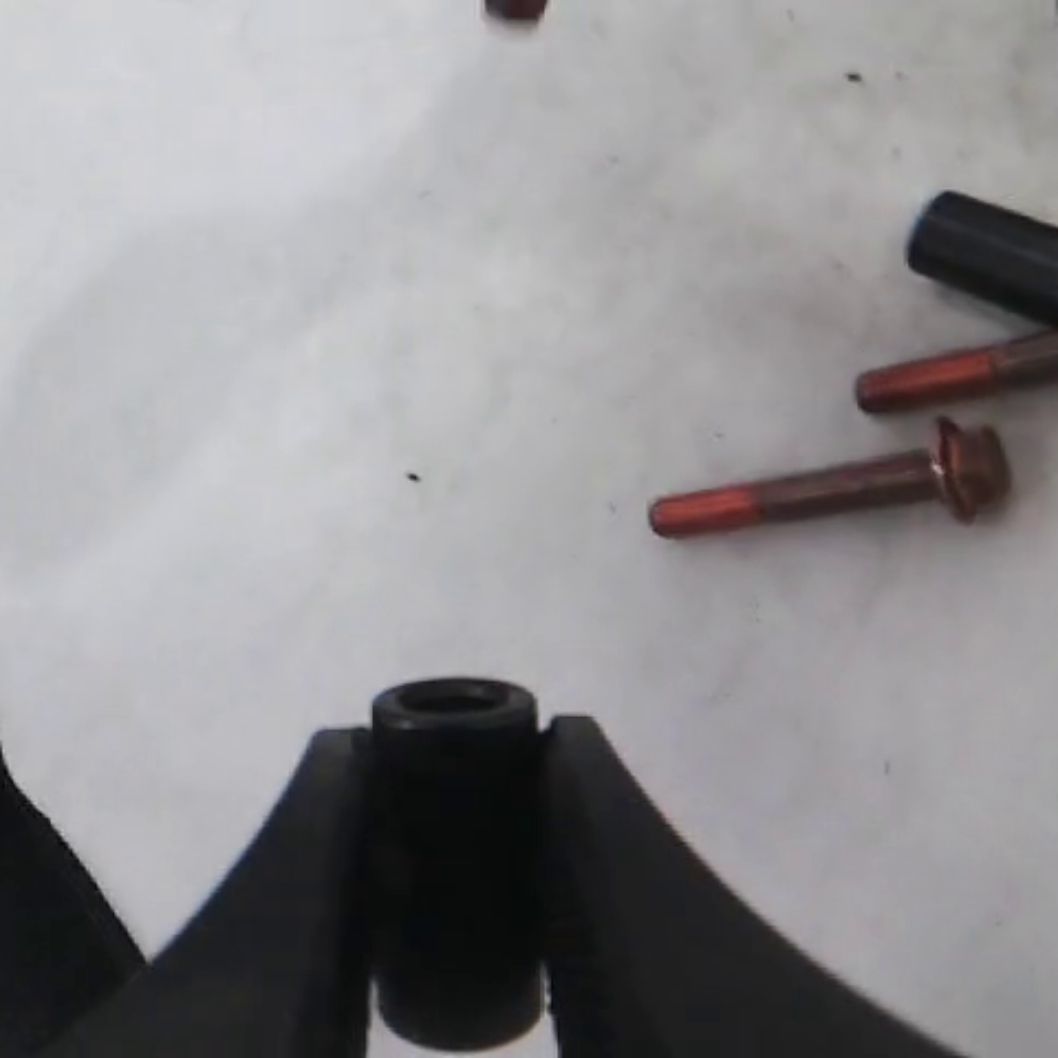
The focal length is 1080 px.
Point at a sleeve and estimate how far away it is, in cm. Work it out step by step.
Pixel: (455, 884)
Edges: (381, 864), (535, 863)
Span in pixels = √((535 − 381)² + (864 − 863)²) = 154 px
Actual span ≈ 1.5 cm
Distance from the camera = focal length × actual span ÷ span in pixels = 1080 × 1.5 ÷ 154 = 10.5 cm
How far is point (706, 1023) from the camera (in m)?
0.07
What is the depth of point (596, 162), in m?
0.30
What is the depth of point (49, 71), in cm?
51.9
